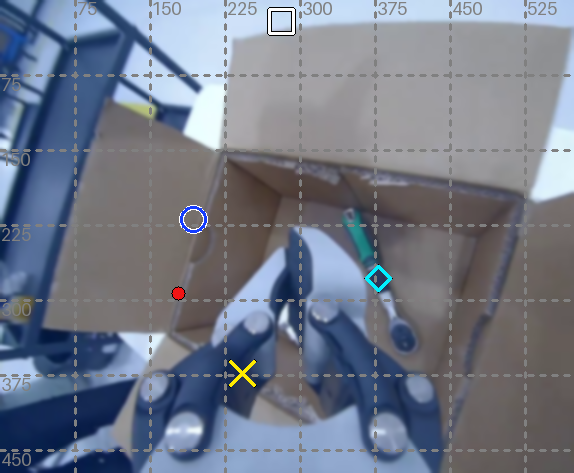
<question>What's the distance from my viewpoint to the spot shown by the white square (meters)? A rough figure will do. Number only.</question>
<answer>1.38</answer>
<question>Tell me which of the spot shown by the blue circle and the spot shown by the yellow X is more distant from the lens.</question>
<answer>spot shown by the blue circle</answer>
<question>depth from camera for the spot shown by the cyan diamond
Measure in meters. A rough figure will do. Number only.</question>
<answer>0.35</answer>
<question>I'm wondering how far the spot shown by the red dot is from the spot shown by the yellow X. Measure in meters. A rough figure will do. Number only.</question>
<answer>0.28</answer>
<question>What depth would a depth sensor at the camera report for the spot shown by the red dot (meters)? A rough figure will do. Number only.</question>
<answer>0.33</answer>
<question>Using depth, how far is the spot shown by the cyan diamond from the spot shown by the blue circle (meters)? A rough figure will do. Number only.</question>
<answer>0.24</answer>
